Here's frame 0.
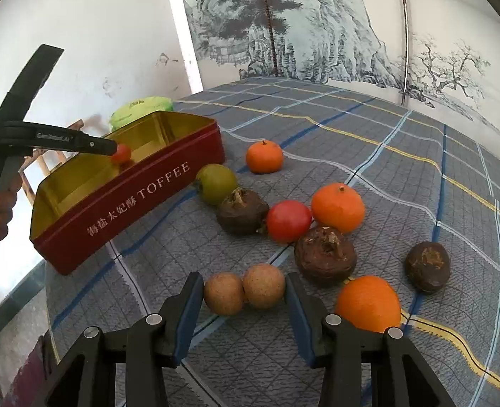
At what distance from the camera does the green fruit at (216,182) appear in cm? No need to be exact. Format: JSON {"answer_cm": 18}
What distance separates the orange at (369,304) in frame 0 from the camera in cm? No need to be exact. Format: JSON {"answer_cm": 8}
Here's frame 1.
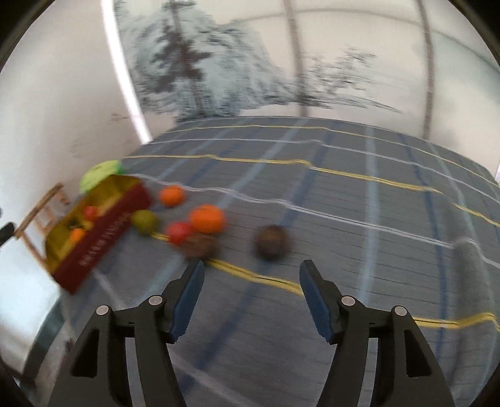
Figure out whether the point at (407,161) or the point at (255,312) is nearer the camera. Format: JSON {"answer": "point at (255,312)"}
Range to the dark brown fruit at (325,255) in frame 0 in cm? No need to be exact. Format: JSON {"answer_cm": 12}
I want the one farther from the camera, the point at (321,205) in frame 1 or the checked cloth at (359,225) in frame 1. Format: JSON {"answer": "point at (321,205) in frame 1"}
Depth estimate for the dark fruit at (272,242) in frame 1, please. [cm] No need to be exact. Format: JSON {"answer_cm": 19}
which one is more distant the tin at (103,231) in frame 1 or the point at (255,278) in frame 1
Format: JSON {"answer": "tin at (103,231) in frame 1"}
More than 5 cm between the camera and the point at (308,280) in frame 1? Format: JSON {"answer": true}
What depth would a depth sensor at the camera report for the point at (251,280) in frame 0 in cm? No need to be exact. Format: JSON {"answer_cm": 11}
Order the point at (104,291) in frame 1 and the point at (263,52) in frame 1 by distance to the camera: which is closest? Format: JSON {"answer": "point at (104,291) in frame 1"}
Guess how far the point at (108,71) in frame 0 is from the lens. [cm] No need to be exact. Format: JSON {"answer_cm": 75}
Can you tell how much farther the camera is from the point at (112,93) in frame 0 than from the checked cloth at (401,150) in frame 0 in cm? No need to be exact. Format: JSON {"answer_cm": 57}
